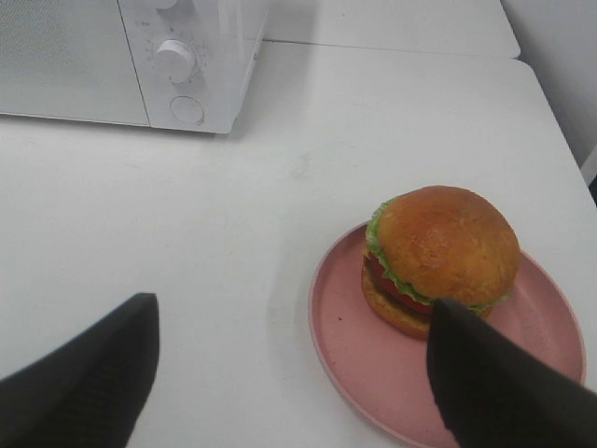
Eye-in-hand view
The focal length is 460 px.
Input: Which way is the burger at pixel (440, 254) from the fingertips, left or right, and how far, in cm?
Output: 10.1 cm right.
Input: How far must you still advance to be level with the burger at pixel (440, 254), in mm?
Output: Around 184 mm.
